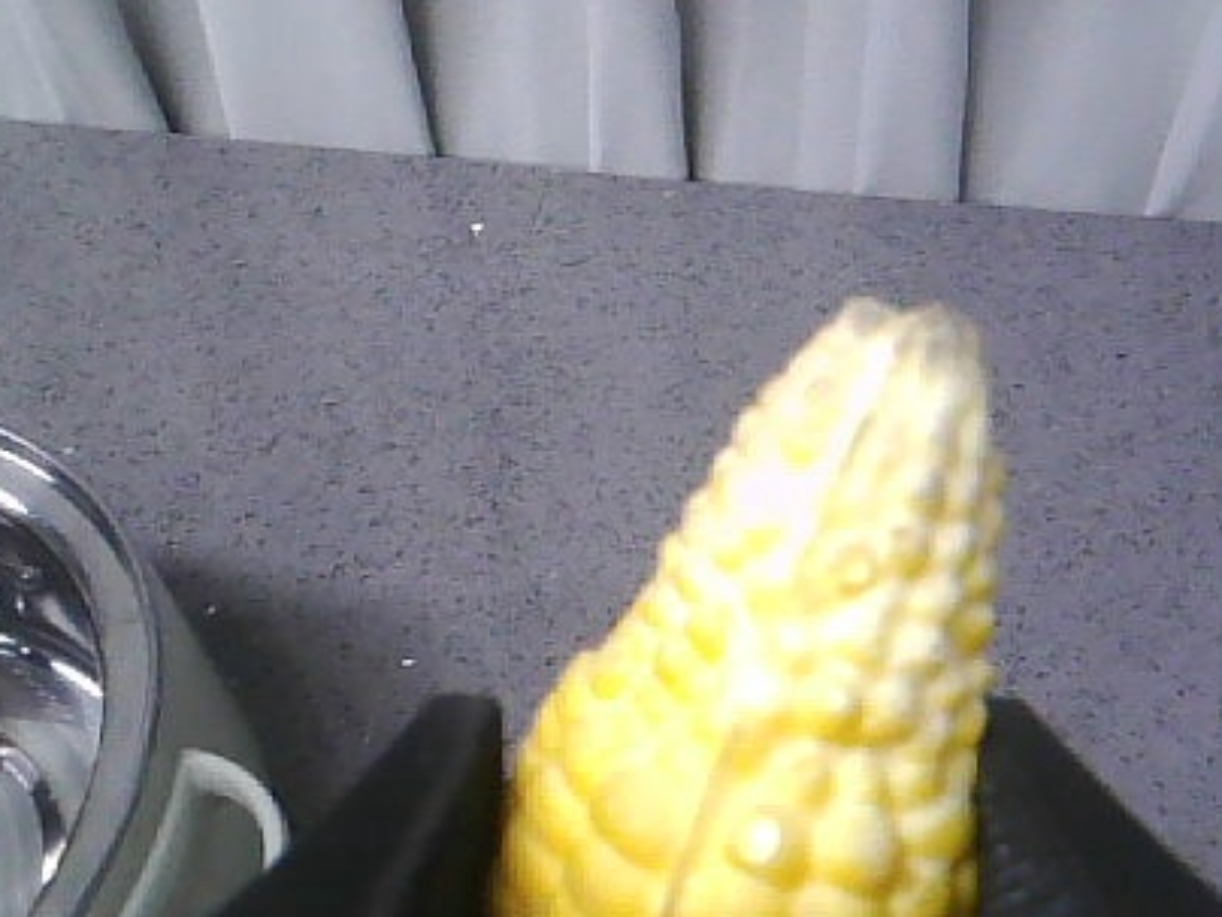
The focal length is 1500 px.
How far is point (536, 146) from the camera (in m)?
0.724
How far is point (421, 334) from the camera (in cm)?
65.0
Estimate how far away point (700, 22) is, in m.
0.674
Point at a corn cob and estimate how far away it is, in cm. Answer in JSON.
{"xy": [736, 891], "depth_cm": 9.7}
